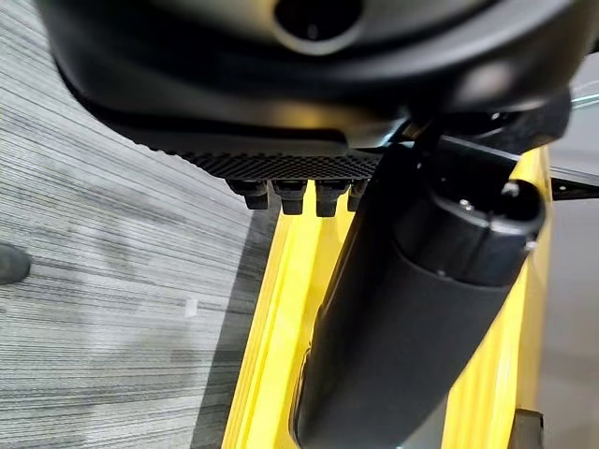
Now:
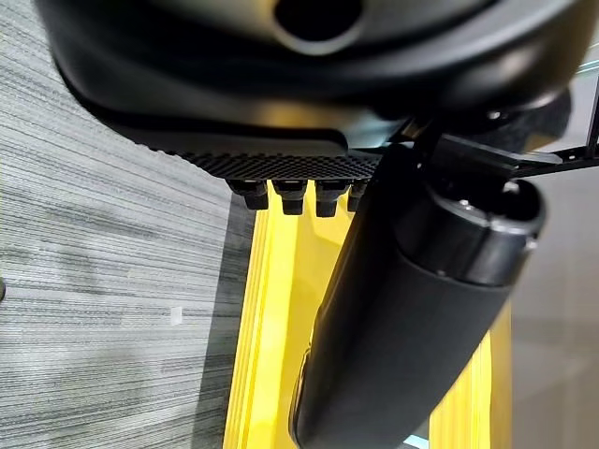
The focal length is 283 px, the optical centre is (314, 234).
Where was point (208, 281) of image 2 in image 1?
[225, 276]
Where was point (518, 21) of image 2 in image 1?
on the gripper
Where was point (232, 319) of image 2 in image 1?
[245, 316]
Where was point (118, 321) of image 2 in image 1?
[135, 307]
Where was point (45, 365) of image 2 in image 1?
[60, 343]
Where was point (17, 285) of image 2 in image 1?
[42, 263]
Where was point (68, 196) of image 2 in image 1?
[100, 182]
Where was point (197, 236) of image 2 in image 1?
[219, 230]
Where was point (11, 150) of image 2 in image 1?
[50, 132]
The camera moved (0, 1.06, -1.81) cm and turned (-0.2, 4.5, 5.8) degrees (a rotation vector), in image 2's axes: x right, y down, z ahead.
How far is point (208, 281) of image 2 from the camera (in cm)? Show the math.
Same point in image 1: (225, 276)
Lens distortion: small
With the camera's turn undone = (225, 276) rotated by (0.2, -4.5, -5.8) degrees = (205, 286)
Shift in y = 286 − 281 = 5 px, too small to triangulate
Depth by eye ≈ 68.7 cm
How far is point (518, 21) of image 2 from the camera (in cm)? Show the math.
Same point in image 1: it moves with the camera, so can't triangulate
Depth by eye ≈ 3.8 cm
